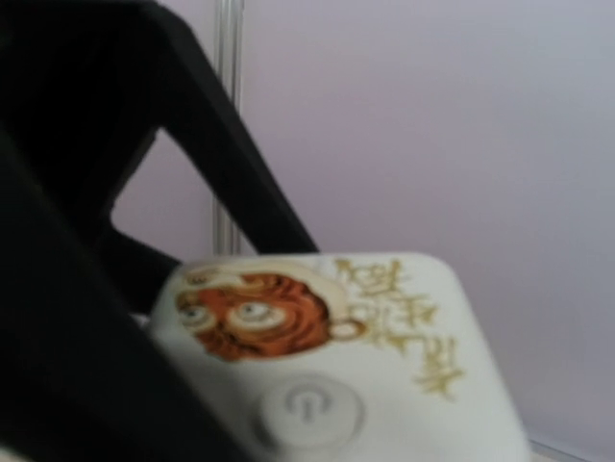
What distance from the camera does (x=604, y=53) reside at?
1.472 feet

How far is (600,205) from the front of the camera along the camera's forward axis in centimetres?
49.0

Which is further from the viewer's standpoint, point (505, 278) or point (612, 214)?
point (505, 278)

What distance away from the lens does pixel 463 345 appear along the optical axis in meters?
0.072

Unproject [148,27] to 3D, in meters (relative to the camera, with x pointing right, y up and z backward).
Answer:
(-0.025, 0.033, -0.074)

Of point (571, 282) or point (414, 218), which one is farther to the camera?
point (414, 218)

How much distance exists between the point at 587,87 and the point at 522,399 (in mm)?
397

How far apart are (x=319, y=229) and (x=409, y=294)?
64.0 cm

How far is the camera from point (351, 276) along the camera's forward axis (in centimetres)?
8.8

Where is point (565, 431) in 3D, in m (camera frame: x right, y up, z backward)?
(0.343, -0.261, -0.568)

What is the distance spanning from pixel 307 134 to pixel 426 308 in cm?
63.2

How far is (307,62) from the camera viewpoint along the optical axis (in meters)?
0.665

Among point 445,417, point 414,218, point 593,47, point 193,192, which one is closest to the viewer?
point 445,417

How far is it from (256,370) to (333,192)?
63.3cm

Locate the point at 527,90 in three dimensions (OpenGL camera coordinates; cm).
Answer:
(25.1, 15.6, -50.8)

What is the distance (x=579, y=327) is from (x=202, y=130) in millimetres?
585

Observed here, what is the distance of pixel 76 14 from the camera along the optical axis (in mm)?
64

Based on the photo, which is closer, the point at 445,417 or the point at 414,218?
the point at 445,417

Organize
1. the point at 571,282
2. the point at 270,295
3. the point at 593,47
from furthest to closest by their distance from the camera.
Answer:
the point at 571,282
the point at 593,47
the point at 270,295

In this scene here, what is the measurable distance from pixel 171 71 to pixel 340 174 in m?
0.610

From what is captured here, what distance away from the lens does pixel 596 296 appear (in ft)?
1.685

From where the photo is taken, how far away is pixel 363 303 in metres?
0.081

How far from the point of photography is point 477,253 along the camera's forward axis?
0.590 metres
